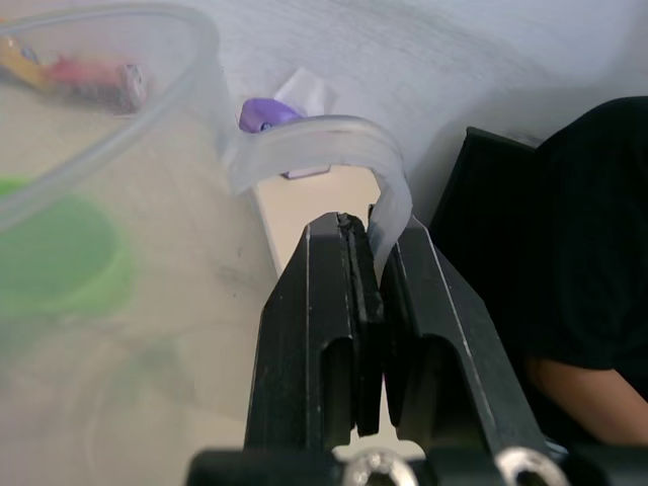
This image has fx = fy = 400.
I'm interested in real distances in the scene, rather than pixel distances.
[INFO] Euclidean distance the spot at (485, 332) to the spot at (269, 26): 66.3 centimetres
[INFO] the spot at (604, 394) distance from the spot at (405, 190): 58.7 centimetres
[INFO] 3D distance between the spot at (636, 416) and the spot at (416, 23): 65.1 centimetres
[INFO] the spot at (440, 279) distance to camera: 6.4 centimetres
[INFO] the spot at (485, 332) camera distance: 6.1 centimetres
